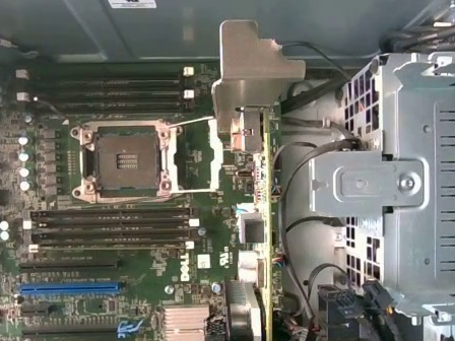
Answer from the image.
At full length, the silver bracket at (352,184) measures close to 8.6cm.
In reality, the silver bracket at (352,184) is 4.9cm wide.
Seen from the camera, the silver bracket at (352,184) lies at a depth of 29.8cm.
